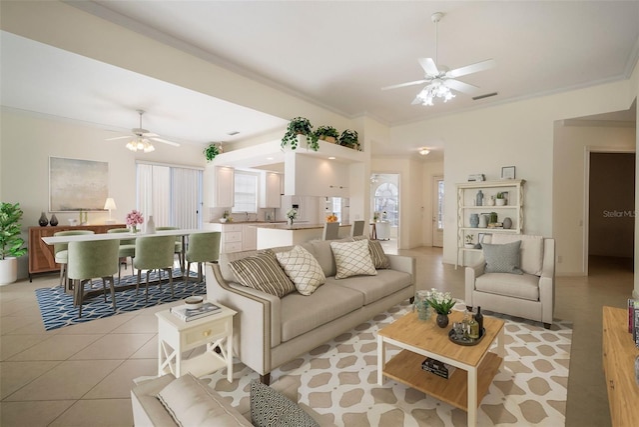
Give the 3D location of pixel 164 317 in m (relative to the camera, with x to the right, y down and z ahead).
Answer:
(-1.11, 0.74, 2.10)

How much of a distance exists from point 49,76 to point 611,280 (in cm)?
908

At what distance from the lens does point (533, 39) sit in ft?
11.8

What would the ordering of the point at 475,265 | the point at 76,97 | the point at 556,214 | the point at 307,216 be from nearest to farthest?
the point at 475,265
the point at 76,97
the point at 556,214
the point at 307,216

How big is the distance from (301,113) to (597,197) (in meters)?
8.06

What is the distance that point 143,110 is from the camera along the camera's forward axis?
198 inches

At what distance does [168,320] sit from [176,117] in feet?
14.6

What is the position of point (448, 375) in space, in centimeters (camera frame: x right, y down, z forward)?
(89, 111, 201)

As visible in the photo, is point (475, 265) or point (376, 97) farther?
point (376, 97)

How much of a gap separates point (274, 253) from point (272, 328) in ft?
2.99

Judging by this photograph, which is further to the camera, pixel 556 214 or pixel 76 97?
pixel 556 214

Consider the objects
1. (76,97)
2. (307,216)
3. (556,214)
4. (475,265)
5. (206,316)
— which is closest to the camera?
(206,316)

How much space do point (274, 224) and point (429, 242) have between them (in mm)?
5250

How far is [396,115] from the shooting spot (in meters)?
6.49

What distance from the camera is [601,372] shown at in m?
2.29

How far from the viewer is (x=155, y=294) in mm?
4289

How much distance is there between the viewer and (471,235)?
5988 mm

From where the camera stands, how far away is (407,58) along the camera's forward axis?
13.2ft

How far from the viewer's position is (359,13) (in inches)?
123

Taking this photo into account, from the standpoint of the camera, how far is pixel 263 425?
86 cm

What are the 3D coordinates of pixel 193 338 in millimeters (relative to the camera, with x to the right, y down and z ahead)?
(-862, 852, 2000)

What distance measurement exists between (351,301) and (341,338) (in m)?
0.40
